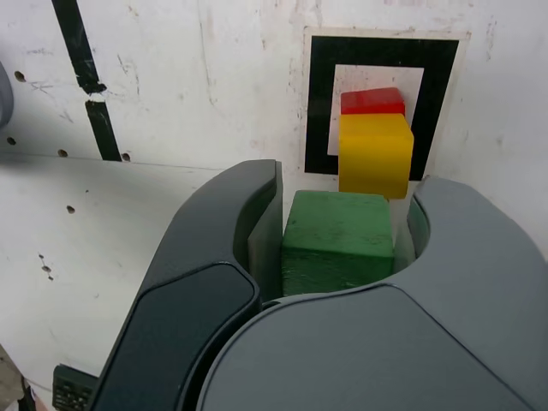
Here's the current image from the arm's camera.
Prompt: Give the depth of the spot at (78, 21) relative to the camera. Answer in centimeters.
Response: It's roughly 24.8 centimeters from the lens.

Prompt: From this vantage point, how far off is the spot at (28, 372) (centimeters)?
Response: Roughly 58.6 centimeters.

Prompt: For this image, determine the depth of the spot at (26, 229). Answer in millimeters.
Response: 384 millimeters or so.

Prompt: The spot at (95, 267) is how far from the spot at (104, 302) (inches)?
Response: 2.5 inches

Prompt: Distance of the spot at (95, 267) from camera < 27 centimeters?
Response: no

